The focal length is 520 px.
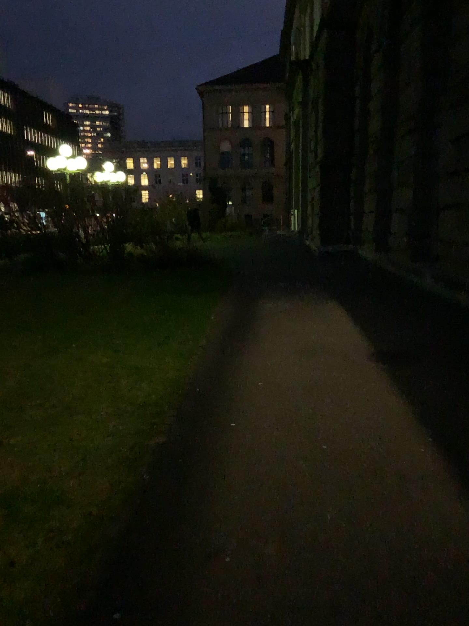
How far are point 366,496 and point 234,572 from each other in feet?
2.79

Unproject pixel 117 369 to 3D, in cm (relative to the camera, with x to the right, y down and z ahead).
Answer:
(-104, 57, 465)

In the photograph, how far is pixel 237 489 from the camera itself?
9.04ft

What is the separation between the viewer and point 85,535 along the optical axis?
2391mm

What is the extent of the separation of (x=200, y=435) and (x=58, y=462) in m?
0.89

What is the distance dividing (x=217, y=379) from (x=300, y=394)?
0.77 meters

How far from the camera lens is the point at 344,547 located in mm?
2266

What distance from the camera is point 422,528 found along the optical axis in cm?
238

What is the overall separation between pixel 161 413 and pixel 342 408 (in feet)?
4.30

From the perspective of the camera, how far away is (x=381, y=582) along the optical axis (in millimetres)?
2059

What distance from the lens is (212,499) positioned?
267 centimetres

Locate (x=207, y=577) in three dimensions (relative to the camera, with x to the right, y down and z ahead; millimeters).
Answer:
(-106, 1108, 2121)

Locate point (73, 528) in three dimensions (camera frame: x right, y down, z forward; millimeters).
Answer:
(-754, 1044, 2439)

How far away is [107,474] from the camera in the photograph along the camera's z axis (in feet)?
9.60

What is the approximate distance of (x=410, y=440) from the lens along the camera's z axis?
3.21m

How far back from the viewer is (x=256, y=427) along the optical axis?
3492 mm
